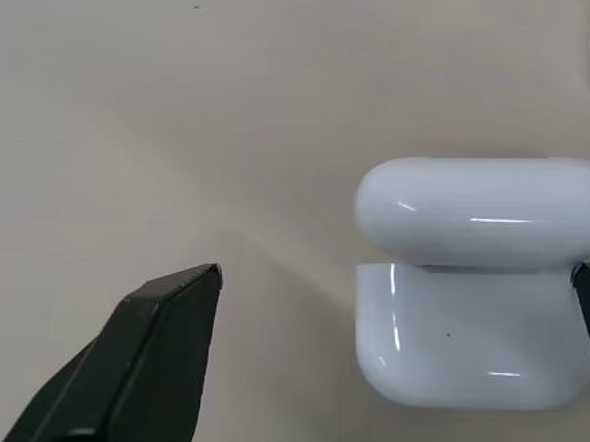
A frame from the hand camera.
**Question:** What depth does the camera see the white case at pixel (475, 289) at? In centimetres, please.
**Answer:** Maybe 9.9 centimetres.

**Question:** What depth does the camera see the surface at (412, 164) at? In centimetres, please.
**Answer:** Maybe 9.9 centimetres.

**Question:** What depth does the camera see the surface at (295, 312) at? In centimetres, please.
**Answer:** Maybe 11.3 centimetres.

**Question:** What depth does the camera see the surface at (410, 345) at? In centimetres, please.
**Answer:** Maybe 10.0 centimetres.

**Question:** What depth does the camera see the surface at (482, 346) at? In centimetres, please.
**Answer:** Maybe 9.6 centimetres.

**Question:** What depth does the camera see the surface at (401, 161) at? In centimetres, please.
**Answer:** Maybe 10.2 centimetres.

